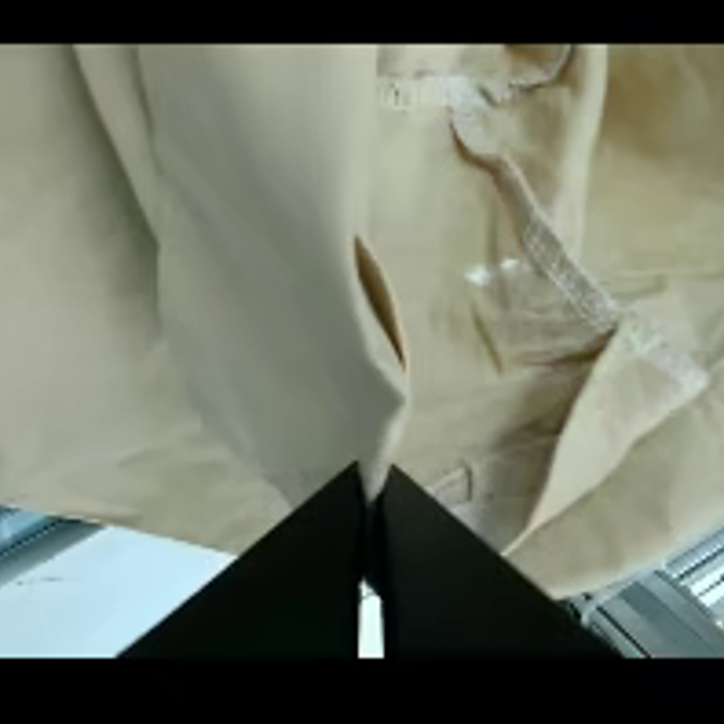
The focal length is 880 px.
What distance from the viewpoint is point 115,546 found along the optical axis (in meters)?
0.33

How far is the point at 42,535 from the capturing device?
1.044 ft

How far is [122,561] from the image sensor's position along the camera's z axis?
0.34 metres

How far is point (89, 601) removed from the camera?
1.110 ft

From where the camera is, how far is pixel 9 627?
32.8 cm

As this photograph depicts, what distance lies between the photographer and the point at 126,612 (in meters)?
0.35

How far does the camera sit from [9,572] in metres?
0.32

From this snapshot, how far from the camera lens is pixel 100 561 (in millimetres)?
332

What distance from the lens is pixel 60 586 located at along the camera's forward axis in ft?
1.08
